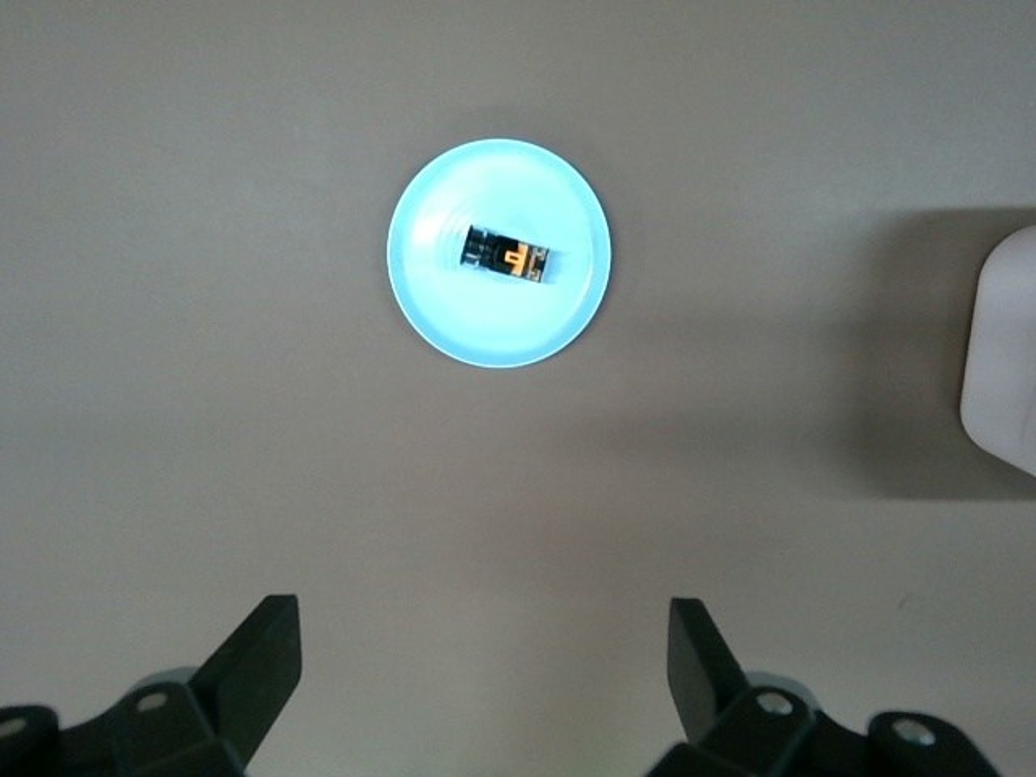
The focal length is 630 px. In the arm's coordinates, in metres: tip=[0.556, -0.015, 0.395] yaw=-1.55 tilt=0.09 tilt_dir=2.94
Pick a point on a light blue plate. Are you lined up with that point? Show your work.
Light blue plate: pixel (483, 316)
Spot straight below the gripper: (520, 387)
Offset right in the image ≈ -0.030 m
Offset up in the image ≈ 0.064 m
Image right, in the arm's axes = (cos(yaw), sin(yaw)) = (cos(-1.55), sin(-1.55)) = (0.021, -1.000)
Image up, in the arm's axes = (-sin(yaw), cos(yaw)) = (1.000, 0.021)
Move = offset right × image right + offset up × image up = -0.030 × (0.021, -1.000) + 0.064 × (1.000, 0.021) = (0.063, 0.031) m
New position = tip + move = (0.556, -0.015) + (0.063, 0.031) = (0.619, 0.016) m
Distance to move = √(0.063² + 0.031²) = 0.070 m
Lined up (within 0.02 m)? 0.070 ≥ 0.02, so no
